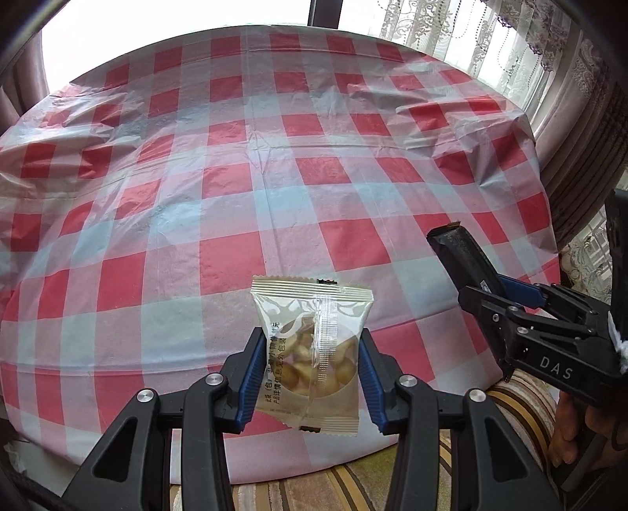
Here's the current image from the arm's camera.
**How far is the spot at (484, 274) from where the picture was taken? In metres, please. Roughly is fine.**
0.15

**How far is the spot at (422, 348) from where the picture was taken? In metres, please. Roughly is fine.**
0.18

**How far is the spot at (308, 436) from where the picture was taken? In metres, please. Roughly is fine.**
0.14

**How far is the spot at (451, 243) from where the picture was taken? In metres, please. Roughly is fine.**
0.16

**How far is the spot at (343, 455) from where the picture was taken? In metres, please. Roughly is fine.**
0.13

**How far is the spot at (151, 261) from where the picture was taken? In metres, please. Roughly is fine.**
0.19

